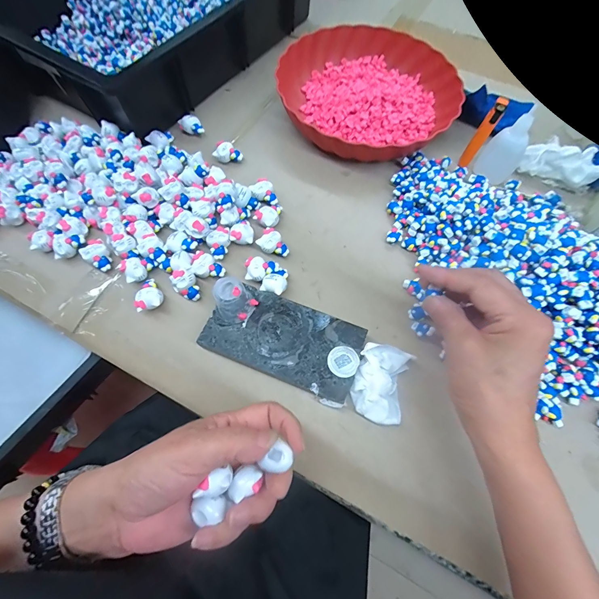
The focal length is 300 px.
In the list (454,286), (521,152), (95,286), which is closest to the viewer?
(454,286)

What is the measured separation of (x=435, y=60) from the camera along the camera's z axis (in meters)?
0.439

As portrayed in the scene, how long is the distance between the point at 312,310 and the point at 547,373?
0.760 feet

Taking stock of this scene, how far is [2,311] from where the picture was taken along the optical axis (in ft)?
1.787

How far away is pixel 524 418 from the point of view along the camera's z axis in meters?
0.193

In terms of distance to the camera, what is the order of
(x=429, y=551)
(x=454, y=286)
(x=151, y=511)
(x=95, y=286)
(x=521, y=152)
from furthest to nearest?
(x=521, y=152)
(x=95, y=286)
(x=429, y=551)
(x=454, y=286)
(x=151, y=511)

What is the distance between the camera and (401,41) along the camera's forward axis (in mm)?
456

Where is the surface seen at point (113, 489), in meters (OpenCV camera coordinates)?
(-0.118, 0.121, 0.194)

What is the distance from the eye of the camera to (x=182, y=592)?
8.19 inches

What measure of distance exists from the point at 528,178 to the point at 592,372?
0.256 m

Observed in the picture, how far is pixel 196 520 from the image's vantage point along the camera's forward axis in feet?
0.682

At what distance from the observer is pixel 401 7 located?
0.586 metres

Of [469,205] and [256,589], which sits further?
[469,205]

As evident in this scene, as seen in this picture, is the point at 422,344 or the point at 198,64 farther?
the point at 198,64

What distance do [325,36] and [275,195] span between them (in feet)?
0.921

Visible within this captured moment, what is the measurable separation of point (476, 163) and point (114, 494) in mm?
507

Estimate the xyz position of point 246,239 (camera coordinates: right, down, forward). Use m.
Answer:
(-0.058, -0.065, 0.332)

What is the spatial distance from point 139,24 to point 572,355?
2.341 feet

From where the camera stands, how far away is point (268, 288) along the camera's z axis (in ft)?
1.018

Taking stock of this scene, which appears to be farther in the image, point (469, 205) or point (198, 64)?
point (198, 64)

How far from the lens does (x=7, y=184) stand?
1.170 ft

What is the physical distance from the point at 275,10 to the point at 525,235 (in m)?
0.496

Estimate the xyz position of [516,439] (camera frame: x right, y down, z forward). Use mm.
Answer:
(135, 87, 189)
